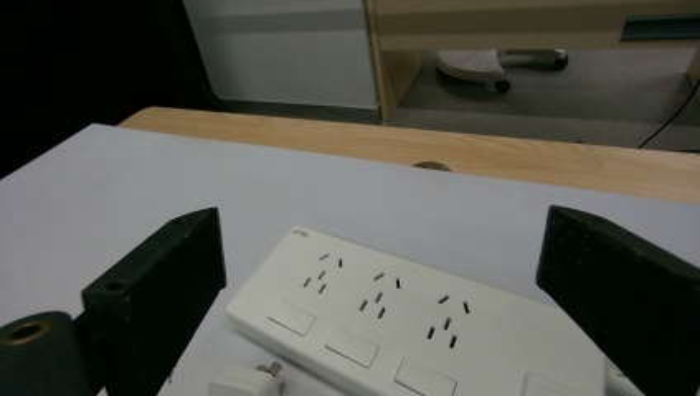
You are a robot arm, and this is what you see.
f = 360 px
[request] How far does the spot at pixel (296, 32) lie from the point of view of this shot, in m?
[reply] 1.442
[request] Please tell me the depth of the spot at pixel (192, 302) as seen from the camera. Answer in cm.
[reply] 7.9
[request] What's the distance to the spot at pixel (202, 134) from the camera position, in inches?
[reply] 20.8
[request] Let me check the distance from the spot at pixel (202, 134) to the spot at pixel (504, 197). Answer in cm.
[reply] 42.5
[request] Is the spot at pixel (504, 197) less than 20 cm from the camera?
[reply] No
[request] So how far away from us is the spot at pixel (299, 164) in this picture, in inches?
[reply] 15.4
